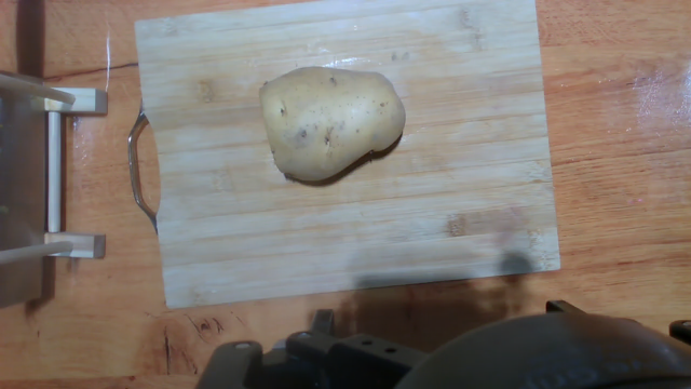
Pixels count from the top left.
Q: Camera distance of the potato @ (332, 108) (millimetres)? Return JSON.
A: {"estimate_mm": 348}
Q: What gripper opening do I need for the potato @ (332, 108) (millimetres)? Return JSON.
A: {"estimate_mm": 98}
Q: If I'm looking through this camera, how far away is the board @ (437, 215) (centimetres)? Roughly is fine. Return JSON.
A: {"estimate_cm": 41}
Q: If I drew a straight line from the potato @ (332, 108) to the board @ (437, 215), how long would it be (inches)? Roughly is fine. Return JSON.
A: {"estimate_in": 5}
